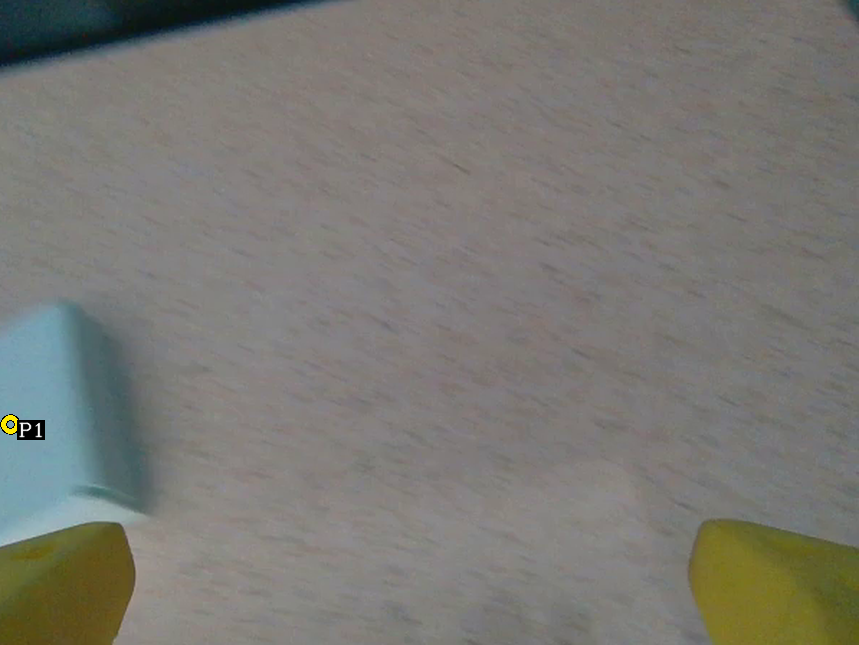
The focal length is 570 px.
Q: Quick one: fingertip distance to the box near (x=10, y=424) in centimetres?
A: 22.6 centimetres.
